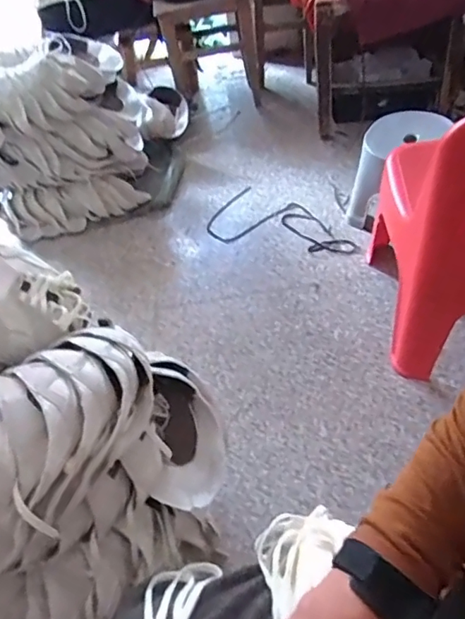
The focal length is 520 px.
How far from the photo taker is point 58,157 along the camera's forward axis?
1392mm

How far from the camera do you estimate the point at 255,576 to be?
0.508 m

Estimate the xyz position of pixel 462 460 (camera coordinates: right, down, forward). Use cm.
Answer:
(16.7, 10.9, 37.9)

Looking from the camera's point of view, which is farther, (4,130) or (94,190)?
(94,190)

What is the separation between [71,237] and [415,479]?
1.291m

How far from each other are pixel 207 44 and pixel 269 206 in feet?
3.210

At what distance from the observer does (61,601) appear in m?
0.648

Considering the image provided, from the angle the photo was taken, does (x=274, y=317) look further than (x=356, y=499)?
Yes

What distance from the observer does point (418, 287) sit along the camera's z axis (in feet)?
3.092

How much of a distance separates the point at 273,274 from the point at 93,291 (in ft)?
1.548

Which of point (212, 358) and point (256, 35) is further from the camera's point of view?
point (256, 35)

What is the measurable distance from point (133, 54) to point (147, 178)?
2.115ft

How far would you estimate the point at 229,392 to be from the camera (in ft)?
3.687

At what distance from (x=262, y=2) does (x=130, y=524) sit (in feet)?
5.700

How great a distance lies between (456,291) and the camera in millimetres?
920

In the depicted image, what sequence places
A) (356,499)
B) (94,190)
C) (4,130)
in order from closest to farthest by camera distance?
(356,499) < (4,130) < (94,190)

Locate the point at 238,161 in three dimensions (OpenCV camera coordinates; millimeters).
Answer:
(21, -486, 1651)

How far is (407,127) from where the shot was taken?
126.0 centimetres

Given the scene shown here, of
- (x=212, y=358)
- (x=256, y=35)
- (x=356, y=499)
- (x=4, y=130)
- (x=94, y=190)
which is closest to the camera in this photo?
(x=356, y=499)

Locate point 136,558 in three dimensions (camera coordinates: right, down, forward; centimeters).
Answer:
(-12.1, 31.4, 68.9)

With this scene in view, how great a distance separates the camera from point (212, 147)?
1716mm

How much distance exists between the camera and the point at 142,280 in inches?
53.58

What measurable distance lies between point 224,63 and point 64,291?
1631 mm
